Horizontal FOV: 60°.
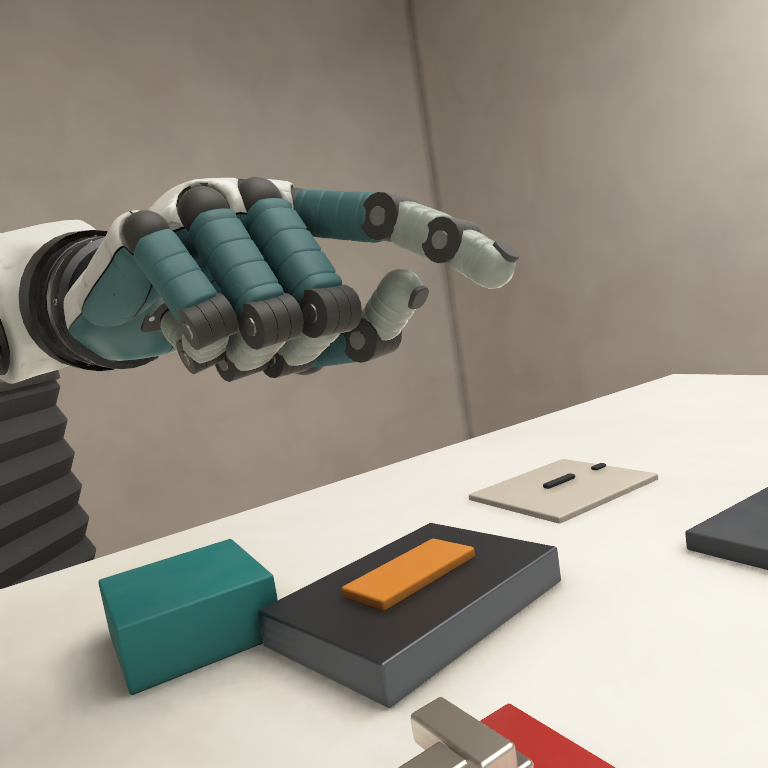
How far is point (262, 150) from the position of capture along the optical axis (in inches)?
121.20

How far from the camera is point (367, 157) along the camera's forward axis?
3.385 metres

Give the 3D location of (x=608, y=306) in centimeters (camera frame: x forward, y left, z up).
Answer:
(283.6, -95.2, 32.9)

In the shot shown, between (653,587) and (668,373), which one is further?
(668,373)

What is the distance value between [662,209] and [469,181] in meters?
1.109

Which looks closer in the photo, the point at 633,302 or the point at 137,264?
the point at 137,264

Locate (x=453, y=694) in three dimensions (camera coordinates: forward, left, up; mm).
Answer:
(356, -37, -165)

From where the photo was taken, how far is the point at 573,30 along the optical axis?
2.710 meters

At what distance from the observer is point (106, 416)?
274.1 cm

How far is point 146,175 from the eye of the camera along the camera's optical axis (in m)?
2.802

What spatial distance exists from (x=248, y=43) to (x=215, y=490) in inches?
79.69

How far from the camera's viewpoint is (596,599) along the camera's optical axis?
0.433 meters

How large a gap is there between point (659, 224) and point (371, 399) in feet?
5.178

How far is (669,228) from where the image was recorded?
253.5cm

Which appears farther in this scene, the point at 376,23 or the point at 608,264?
the point at 376,23

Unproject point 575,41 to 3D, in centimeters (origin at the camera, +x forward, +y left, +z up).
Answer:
(271.2, -77.6, 138.8)

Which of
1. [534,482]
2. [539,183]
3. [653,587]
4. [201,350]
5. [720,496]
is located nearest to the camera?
[201,350]

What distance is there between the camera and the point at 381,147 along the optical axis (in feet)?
11.250

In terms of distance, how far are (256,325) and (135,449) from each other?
2802 millimetres

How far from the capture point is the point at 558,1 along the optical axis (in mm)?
2741

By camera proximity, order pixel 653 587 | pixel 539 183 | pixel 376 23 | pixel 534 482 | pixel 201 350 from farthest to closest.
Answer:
1. pixel 376 23
2. pixel 539 183
3. pixel 534 482
4. pixel 653 587
5. pixel 201 350

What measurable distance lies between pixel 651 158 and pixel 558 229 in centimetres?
52.5

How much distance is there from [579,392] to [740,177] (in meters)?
1.124
